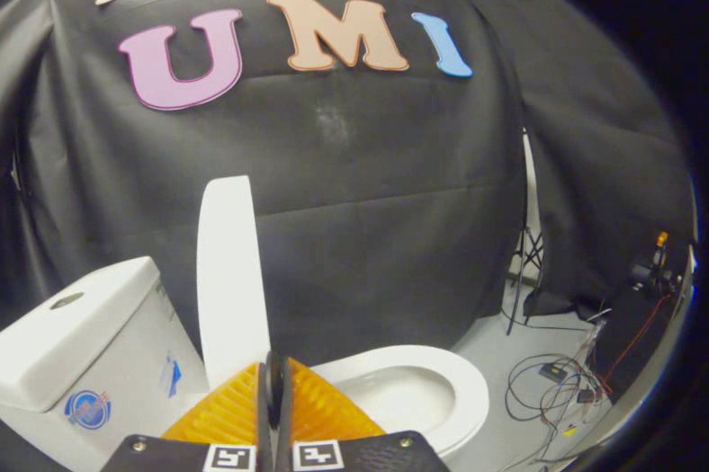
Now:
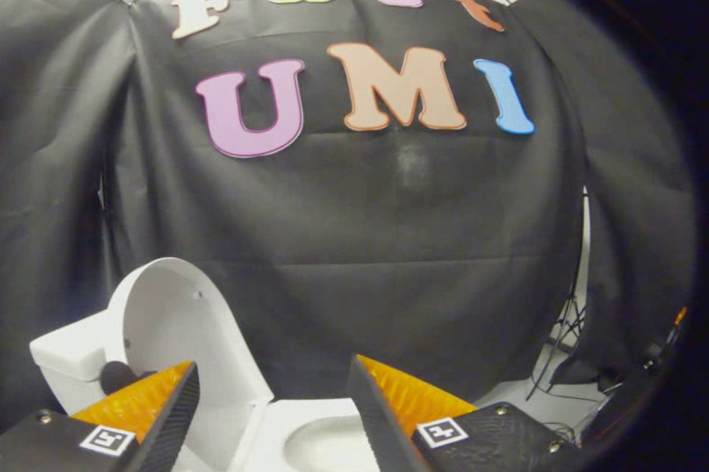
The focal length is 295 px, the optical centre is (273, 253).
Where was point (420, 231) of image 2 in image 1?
[375, 169]
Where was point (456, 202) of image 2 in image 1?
[406, 139]
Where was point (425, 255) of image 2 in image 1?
[383, 194]
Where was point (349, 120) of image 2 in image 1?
[292, 61]
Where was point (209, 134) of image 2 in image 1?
[134, 90]
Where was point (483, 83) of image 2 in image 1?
[422, 32]
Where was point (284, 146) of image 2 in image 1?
[221, 93]
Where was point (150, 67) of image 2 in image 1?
[68, 35]
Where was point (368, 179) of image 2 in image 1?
[314, 119]
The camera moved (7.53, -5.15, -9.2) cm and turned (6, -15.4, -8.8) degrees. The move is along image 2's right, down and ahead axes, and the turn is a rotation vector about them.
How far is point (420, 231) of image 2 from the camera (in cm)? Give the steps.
In image 1: (375, 169)
Lens distortion: too large to triangulate
Depth ≈ 69.7 cm
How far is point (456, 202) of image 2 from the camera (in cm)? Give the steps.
In image 1: (406, 139)
Lens distortion: too large to triangulate
Depth ≈ 66.5 cm
